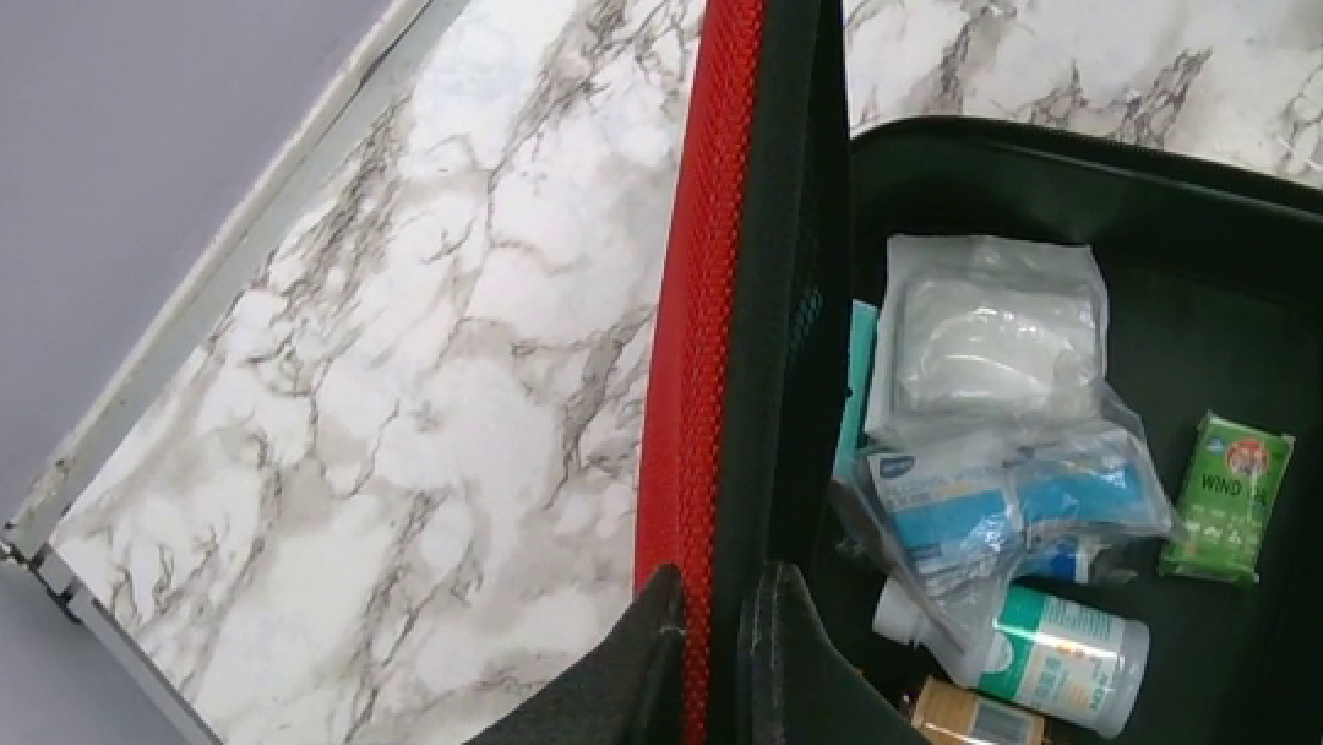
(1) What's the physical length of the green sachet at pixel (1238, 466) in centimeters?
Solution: 6.0 cm
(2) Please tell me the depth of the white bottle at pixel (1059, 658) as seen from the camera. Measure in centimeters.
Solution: 35.1 cm
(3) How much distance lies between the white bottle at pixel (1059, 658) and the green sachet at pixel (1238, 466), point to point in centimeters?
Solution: 10.3 cm
